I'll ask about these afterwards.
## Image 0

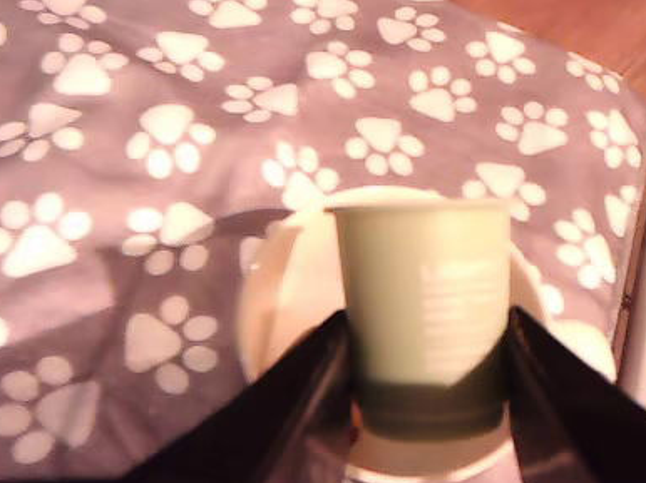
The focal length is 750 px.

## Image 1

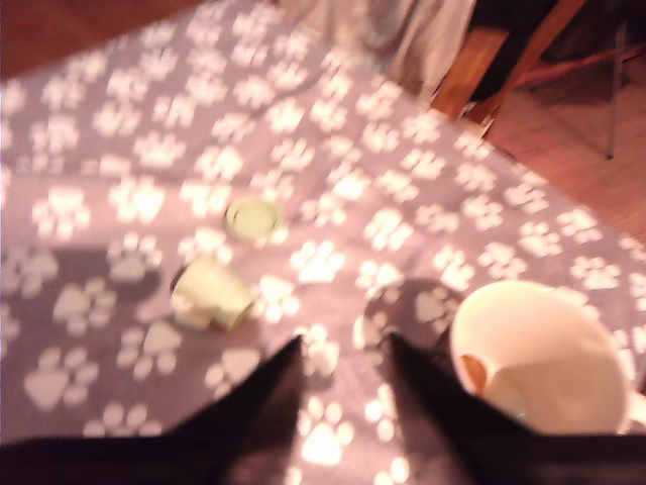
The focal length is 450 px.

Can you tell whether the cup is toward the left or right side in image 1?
Left

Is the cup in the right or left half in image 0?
Right

